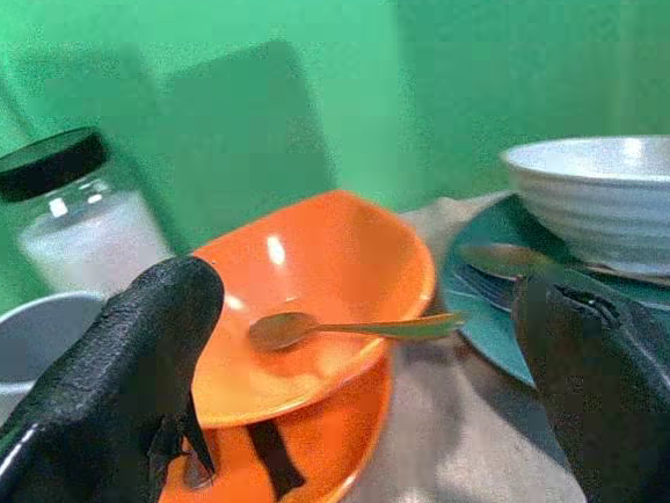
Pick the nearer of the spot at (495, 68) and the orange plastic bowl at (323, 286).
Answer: the orange plastic bowl at (323, 286)
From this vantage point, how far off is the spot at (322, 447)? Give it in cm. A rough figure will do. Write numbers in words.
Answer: twenty-four centimetres
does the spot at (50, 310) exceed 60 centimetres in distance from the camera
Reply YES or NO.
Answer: NO
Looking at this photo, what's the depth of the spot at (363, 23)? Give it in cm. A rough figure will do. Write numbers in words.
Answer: thirty-five centimetres
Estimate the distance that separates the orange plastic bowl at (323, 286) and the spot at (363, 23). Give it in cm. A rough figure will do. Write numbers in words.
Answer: twenty centimetres
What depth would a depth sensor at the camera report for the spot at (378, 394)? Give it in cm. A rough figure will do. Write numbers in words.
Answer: twenty-five centimetres
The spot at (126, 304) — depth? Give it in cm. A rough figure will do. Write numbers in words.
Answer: seven centimetres
